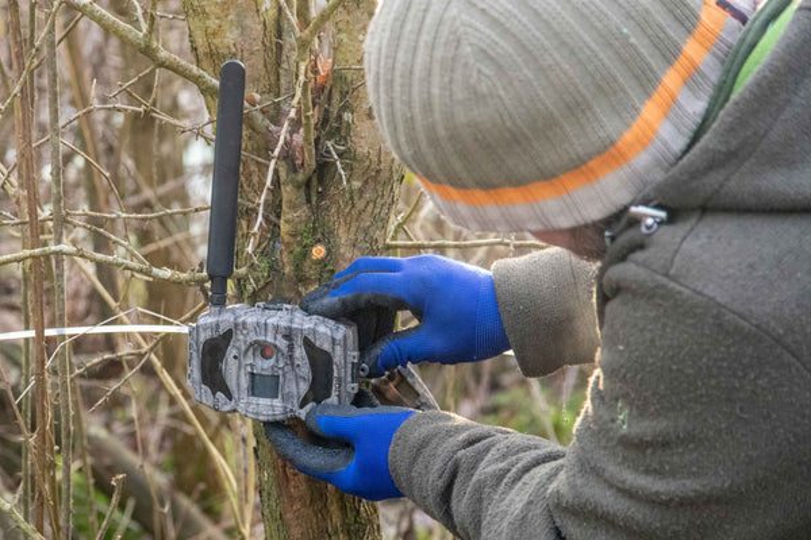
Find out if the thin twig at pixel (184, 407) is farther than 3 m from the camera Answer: no
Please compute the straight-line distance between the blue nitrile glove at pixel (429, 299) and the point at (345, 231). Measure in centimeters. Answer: about 10.0 cm
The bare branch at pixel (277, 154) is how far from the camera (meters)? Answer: about 1.059 m
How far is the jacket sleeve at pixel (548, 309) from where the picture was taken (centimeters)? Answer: about 116.6 cm
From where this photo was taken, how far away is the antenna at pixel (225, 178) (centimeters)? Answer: about 104.7 cm
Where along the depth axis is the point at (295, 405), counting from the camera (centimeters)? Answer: about 109.0 cm
